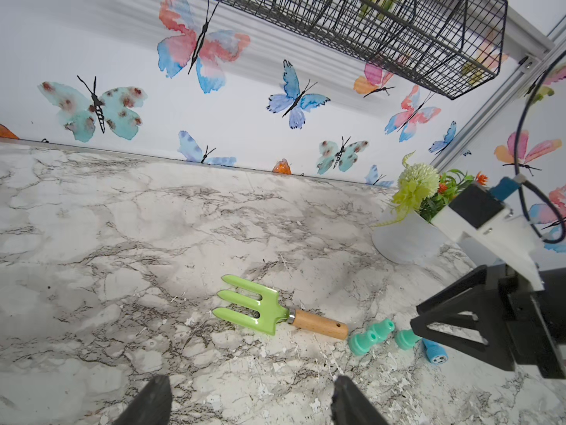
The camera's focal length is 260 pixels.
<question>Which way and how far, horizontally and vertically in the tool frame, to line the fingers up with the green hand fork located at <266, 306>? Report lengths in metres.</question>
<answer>right by 0.026 m; down by 0.161 m</answer>
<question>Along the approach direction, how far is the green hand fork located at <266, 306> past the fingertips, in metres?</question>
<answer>about 0.227 m</answer>
